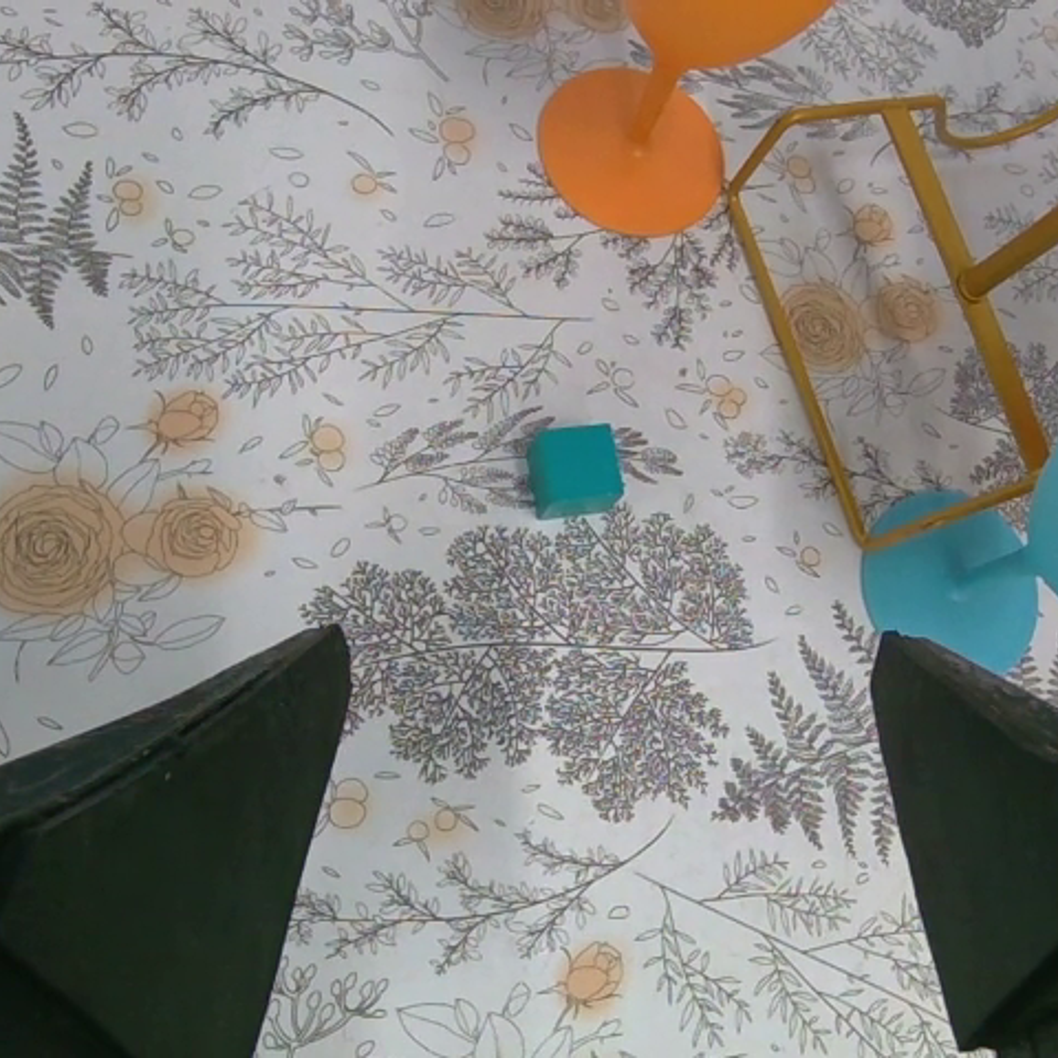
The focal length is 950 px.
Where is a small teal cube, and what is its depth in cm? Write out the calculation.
Location: (571, 452)
Edges: (529, 477), (619, 465)
Apparent size = sqrt((619 - 529)^2 + (477 - 465)^2) = 91 px
True size ≈ 3.0 cm
Distance = focal length * true size / apparent size = 950 * 3.0 / 91 = 31.3 cm
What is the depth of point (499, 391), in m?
0.335
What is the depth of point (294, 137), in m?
0.339
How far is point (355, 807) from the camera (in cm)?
29.2
